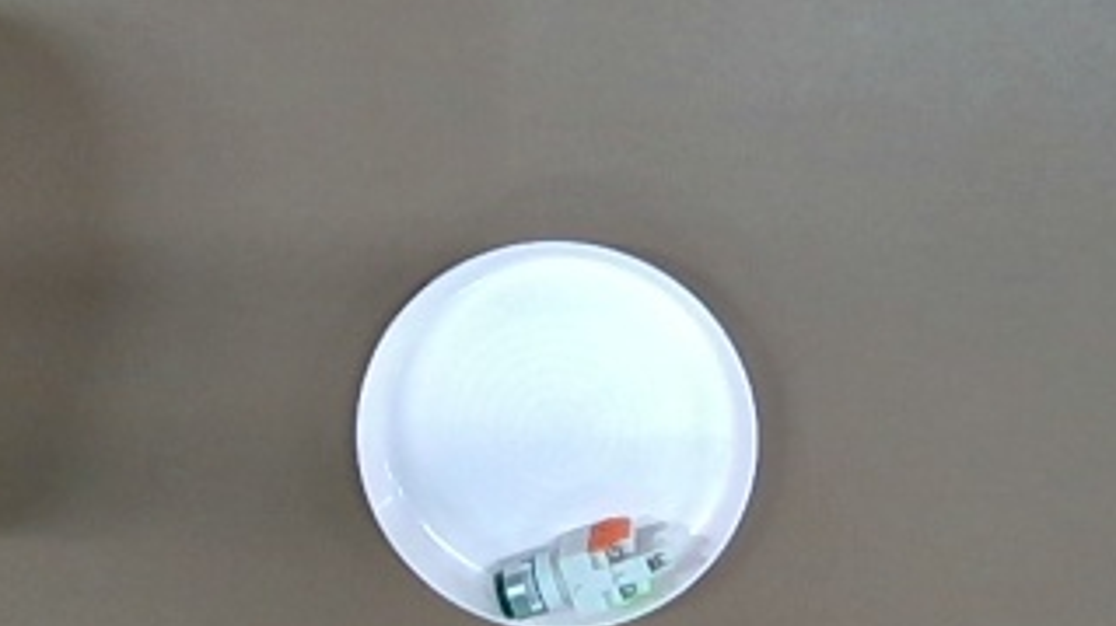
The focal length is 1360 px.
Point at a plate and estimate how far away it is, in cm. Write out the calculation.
Position in the image: (554, 396)
Edge pixels: (358, 437), (757, 437)
Apparent span = 757 - 358 = 399 px
Actual span: about 18.4 cm
Distance from the camera = focal length * actual span / apparent span = 1360 * 18.4 / 399 = 62.7 cm
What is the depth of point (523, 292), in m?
0.62
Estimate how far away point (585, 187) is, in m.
0.62
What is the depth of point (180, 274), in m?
0.64
